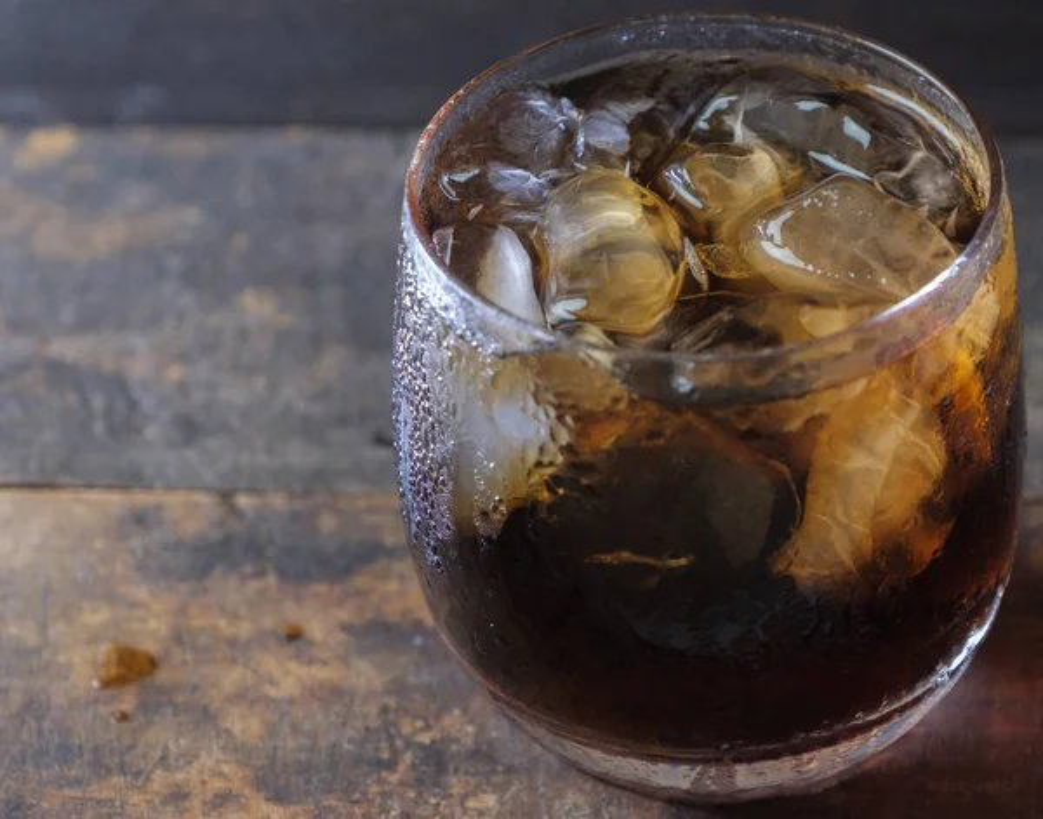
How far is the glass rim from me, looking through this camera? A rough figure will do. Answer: ~299 millimeters
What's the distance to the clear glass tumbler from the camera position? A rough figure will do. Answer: ~309 millimeters
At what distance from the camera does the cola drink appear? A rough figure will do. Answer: ~310 millimeters
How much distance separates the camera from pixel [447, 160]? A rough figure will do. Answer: ~351 millimeters
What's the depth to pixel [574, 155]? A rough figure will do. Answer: ~358 millimeters
